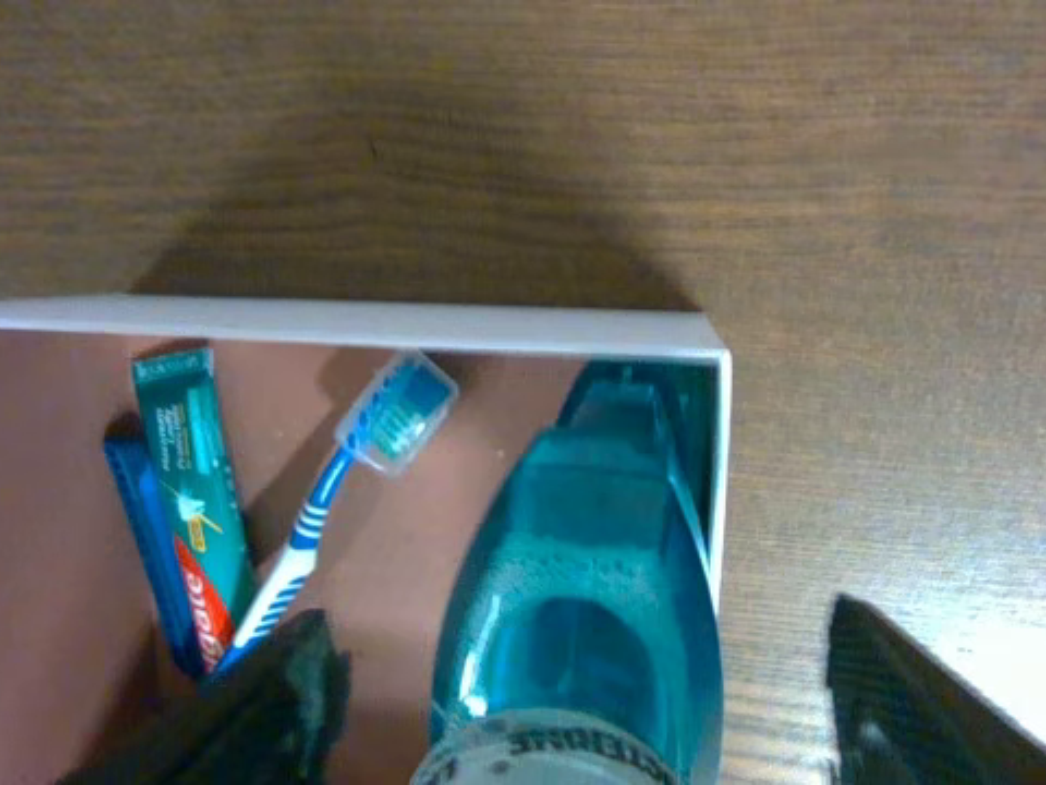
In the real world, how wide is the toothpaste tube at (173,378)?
Approximately 22 millimeters.

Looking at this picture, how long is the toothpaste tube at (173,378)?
Approximately 97 millimeters.

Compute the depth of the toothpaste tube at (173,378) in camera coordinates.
Approximately 227 millimeters.

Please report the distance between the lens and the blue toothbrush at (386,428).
Approximately 210 millimeters.

